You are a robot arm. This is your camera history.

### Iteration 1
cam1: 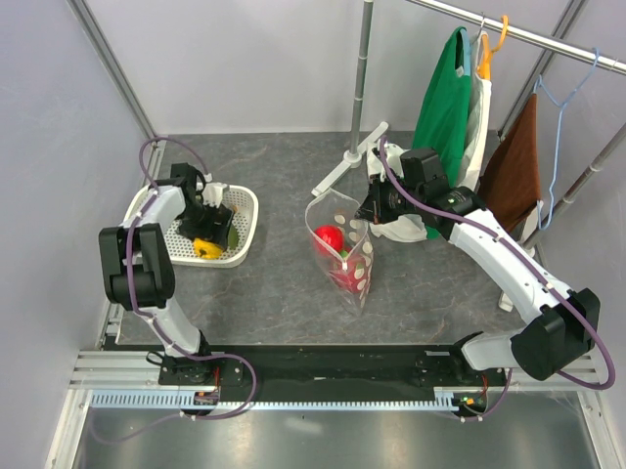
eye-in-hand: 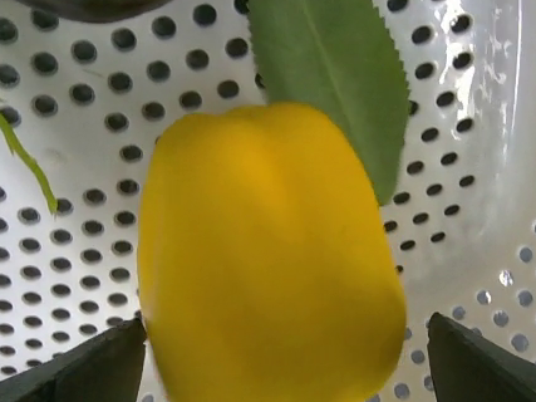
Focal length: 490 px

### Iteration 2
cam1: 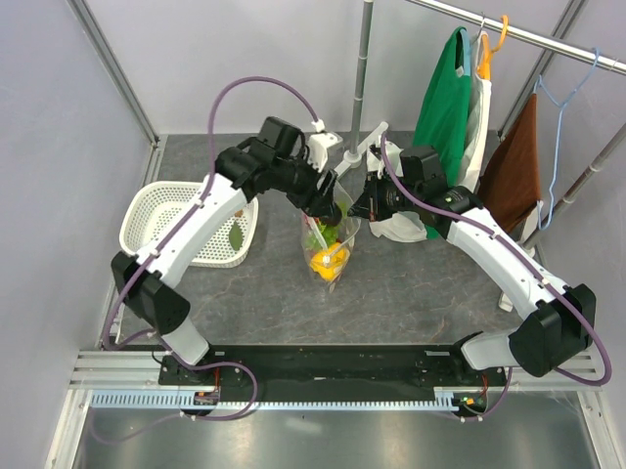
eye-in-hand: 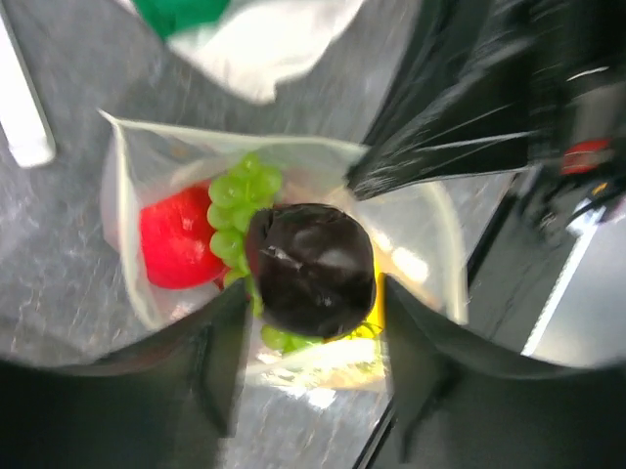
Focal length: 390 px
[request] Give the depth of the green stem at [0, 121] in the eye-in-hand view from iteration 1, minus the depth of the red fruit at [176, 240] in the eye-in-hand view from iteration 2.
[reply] -8.1 centimetres.
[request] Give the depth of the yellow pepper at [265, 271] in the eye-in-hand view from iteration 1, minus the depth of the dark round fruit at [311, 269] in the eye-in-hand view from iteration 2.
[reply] -2.5 centimetres.
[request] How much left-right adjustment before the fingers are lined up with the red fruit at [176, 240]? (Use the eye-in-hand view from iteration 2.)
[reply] Left by 8.3 centimetres.
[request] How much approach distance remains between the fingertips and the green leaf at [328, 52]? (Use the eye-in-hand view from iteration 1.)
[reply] Roughly 5.7 centimetres.
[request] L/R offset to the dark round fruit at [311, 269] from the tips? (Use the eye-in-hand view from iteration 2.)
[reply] Left by 0.1 centimetres.
